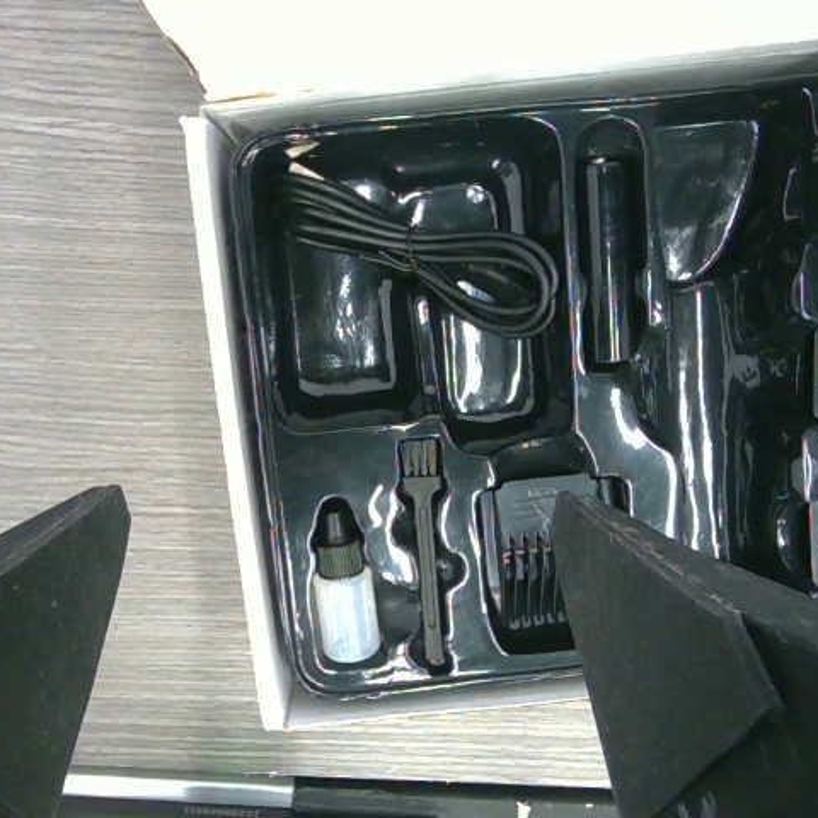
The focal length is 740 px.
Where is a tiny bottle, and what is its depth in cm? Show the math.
Pixel: (343, 588)
Opposite edges: (332, 510), (353, 664)
Apparent size = sqrt((353 - 332)**2 + (664 - 510)**2) = 155 px
Physical size ~ 5.5 cm
Distance from the camera = focal length * physical size / apparent size = 740 * 5.5 / 155 = 26.3 cm
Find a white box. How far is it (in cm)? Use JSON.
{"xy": [273, 51], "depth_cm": 21.4}
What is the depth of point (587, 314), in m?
0.241
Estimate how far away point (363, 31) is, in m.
0.215
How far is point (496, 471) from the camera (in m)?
0.250
